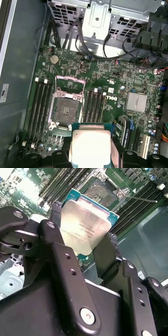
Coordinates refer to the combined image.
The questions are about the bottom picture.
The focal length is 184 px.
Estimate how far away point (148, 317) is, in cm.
7.8
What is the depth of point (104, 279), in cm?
13.0
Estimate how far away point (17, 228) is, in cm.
10.0
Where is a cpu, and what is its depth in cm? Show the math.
Pixel: (84, 226)
Edges: (60, 212), (102, 237)
Apparent span = √((102 − 60)² + (237 − 212)²) = 49 px
Actual span ≈ 4.1 cm
Depth = focal length × actual span ÷ apparent span = 184 × 4.1 ÷ 49 = 15.4 cm
